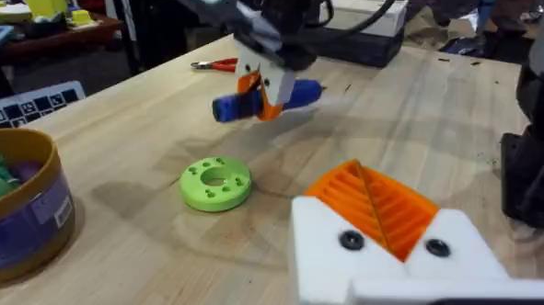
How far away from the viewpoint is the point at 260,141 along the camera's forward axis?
52.1cm

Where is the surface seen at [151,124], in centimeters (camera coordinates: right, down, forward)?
(-20.2, -4.7, 56.6)

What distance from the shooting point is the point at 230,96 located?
46.5cm

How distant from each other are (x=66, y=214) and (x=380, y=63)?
682 millimetres

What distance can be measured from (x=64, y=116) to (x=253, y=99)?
35.3 cm

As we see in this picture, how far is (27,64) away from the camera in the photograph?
326.2 centimetres

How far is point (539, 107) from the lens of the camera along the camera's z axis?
13.89 inches

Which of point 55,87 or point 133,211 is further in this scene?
point 55,87

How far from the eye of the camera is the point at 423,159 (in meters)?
0.48

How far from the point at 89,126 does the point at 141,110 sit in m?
0.09

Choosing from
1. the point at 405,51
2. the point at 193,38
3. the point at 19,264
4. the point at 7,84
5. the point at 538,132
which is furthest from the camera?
the point at 193,38

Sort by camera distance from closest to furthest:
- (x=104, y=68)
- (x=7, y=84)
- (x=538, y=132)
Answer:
(x=538, y=132)
(x=7, y=84)
(x=104, y=68)

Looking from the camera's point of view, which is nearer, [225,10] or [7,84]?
[225,10]

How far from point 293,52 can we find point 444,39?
1.31m

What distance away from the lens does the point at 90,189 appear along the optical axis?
0.43 metres

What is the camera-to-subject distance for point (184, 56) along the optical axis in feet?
2.75

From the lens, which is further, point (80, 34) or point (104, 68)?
point (104, 68)

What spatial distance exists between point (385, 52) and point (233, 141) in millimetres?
442

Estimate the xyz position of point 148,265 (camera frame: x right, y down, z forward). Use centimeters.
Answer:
(-12.4, 11.4, 33.7)

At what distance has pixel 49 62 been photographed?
3319mm

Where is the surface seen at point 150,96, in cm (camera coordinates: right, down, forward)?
(-23.5, -11.0, 65.6)

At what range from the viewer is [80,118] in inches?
22.97

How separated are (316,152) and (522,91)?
0.848 ft
